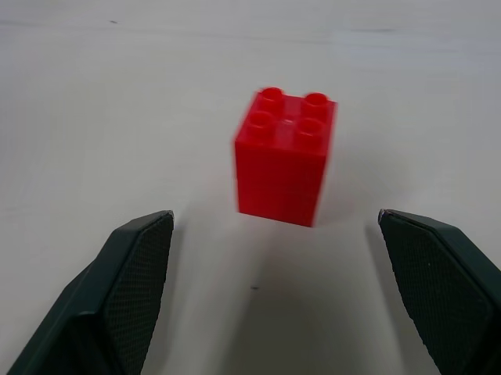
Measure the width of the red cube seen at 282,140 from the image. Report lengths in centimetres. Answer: 2.8 cm
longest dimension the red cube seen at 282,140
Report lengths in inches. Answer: 1.7 in
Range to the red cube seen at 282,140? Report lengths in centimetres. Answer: 9.4 cm
